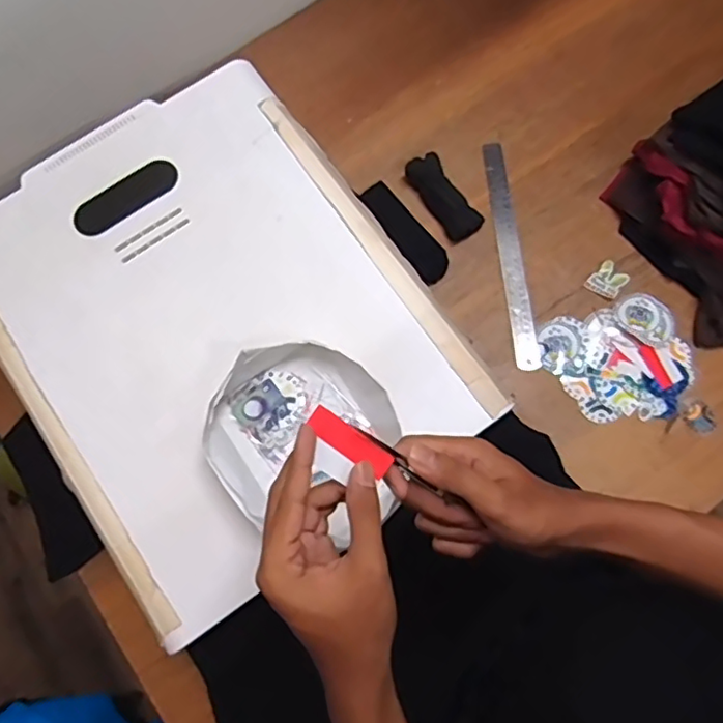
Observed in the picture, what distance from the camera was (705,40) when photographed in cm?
91.7

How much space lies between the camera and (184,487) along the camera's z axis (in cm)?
57.6

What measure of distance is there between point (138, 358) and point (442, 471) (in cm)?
36.5

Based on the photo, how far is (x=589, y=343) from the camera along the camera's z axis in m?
0.776

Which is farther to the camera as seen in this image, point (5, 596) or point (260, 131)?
point (5, 596)

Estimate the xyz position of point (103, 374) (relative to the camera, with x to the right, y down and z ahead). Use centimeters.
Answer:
(-25.9, 1.3, 61.4)

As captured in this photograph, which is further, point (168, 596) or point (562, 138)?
point (562, 138)

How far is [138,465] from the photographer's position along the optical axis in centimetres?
58.5

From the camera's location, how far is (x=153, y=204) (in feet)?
2.167

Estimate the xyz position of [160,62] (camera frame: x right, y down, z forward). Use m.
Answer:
(-0.352, -0.522, 1.081)

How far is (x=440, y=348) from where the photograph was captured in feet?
2.013

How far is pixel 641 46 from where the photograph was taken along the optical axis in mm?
909

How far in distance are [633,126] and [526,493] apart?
69.5 cm

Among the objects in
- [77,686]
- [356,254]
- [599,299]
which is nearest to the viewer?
[356,254]

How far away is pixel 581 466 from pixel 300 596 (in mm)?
475

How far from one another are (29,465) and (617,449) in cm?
72.3

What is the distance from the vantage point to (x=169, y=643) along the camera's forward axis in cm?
54.9

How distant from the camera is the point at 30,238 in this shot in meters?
0.654

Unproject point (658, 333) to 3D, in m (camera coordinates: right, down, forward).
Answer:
(0.374, -0.035, 0.769)

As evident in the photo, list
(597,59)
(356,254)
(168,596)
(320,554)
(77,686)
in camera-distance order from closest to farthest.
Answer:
1. (320,554)
2. (168,596)
3. (356,254)
4. (597,59)
5. (77,686)

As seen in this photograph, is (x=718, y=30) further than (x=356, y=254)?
Yes

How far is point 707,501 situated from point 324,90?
2.478ft

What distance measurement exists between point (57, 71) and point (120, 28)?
148mm
